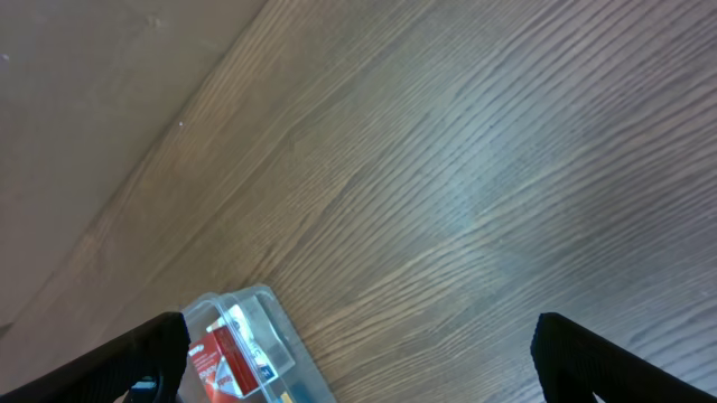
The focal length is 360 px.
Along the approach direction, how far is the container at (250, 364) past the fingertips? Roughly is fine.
approximately 0.23 m
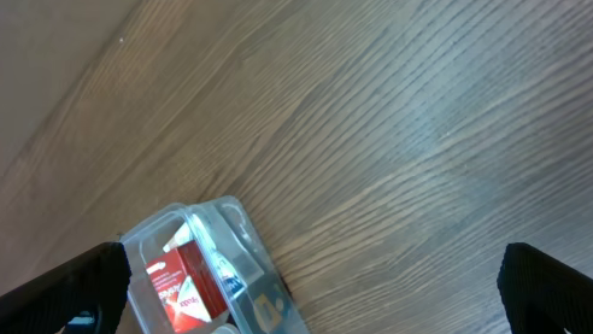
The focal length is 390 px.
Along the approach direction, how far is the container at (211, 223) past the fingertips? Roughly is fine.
approximately 0.29 m
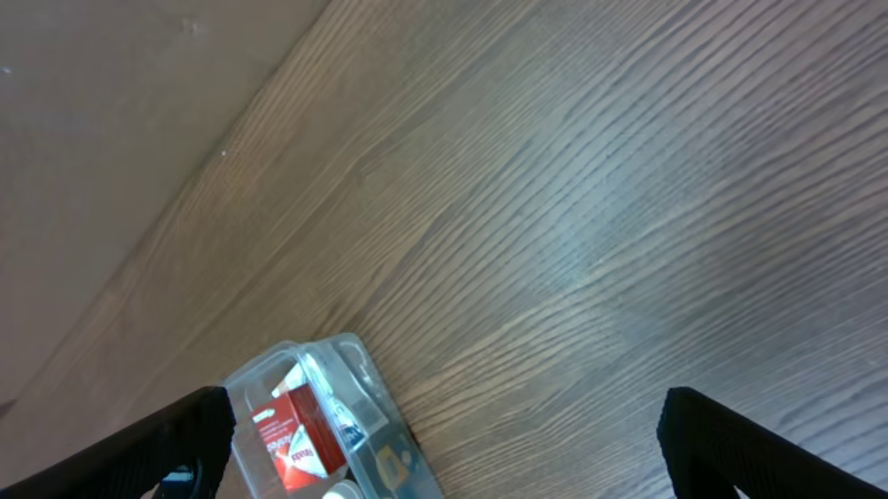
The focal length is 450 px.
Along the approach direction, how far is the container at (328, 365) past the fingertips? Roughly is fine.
approximately 0.29 m
